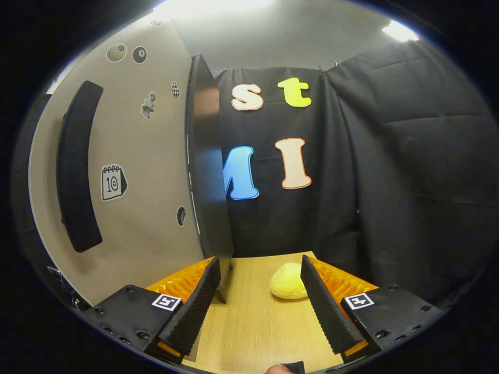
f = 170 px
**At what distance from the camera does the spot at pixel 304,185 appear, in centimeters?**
About 90.0 cm.

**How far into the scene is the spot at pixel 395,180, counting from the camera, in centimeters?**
About 56.6 cm from the camera.

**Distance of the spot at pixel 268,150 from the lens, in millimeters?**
Roughly 905 mm from the viewpoint.

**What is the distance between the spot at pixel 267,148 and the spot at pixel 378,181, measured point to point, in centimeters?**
Around 62.9 cm.

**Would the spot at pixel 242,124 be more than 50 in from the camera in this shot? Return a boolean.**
false

